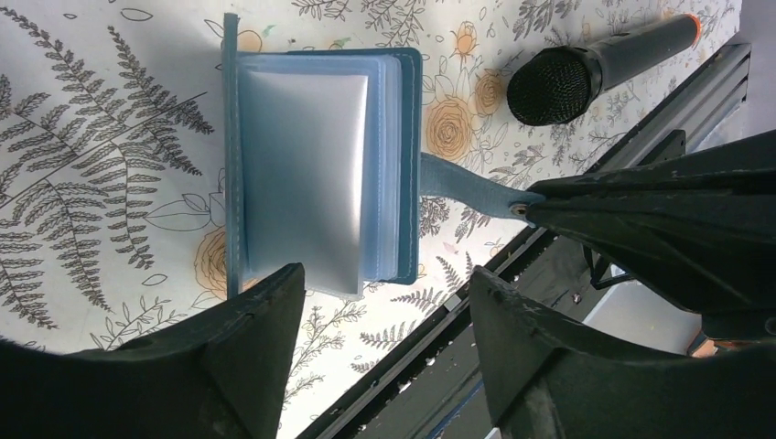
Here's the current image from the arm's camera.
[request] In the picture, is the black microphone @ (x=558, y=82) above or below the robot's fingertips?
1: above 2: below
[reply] 1
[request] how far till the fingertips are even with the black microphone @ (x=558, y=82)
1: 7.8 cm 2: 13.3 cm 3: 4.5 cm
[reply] 2
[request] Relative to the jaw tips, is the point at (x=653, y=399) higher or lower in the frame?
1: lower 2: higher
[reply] 1
